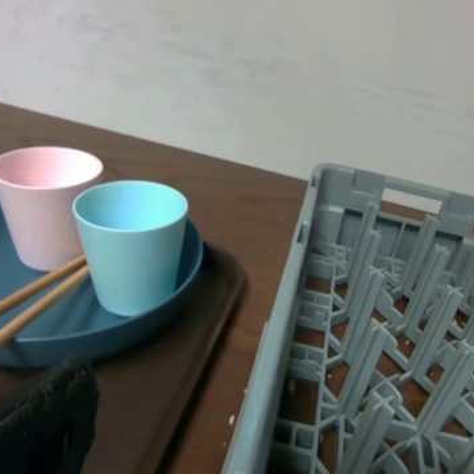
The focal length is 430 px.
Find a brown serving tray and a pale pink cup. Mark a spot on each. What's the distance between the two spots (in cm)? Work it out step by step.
Brown serving tray: pixel (149, 375), depth ≈ 28.4 cm
Pale pink cup: pixel (41, 175), depth ≈ 33.7 cm
Offset across the image ≈ 17.5 cm
Depth offset = 33.7 − 28.4 = 5.3 cm
Distance = √(offset across the image² + depth offset²) = √(17.5² + 5.3²) = 18.3 cm
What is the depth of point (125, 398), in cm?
26.6
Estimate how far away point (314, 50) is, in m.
0.532
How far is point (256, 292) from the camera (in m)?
0.382
